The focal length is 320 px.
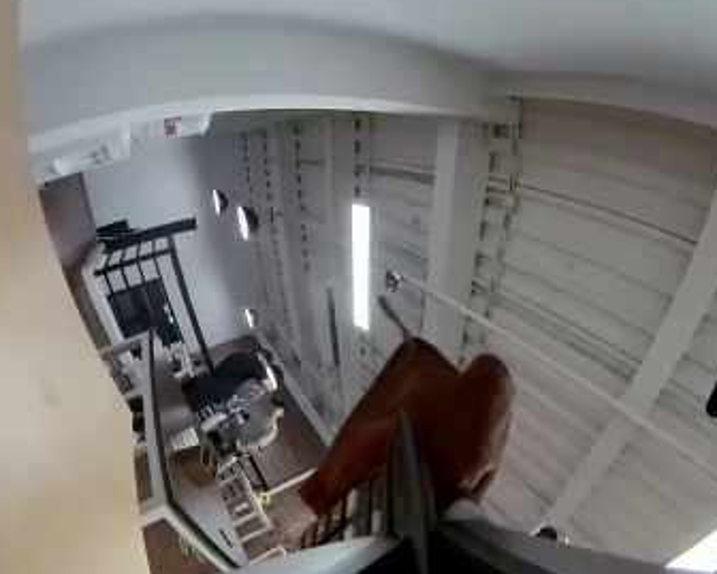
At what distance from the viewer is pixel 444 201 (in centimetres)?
224.9

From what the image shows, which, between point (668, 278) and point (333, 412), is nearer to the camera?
point (668, 278)

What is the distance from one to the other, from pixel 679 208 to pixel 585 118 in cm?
72.8

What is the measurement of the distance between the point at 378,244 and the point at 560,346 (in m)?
2.315

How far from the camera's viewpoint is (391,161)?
3.214 metres

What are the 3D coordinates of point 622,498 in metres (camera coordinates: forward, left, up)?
(1.538, -1.962, -1.498)

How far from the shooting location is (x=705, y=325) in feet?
3.603

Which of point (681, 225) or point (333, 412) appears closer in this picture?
point (681, 225)

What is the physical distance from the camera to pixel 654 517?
4.254ft

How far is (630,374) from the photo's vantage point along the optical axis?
1505mm

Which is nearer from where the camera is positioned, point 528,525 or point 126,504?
point 126,504

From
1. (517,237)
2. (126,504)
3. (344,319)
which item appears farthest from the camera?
(344,319)

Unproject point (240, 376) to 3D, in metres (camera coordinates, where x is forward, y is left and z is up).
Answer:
(2.859, 1.119, -0.791)

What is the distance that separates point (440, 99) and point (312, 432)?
4.940m

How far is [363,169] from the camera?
12.073 ft

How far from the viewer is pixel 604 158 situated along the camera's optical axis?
1.491 m

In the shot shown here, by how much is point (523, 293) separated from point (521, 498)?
2165 millimetres

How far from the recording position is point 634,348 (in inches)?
58.06

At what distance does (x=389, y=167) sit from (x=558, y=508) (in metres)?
3.520

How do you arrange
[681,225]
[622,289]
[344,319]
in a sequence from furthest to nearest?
[344,319]
[622,289]
[681,225]

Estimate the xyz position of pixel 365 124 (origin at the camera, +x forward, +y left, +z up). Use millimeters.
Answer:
(3435, -44, 1748)

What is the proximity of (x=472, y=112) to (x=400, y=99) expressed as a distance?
49.4cm

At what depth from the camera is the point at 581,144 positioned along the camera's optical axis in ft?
5.229
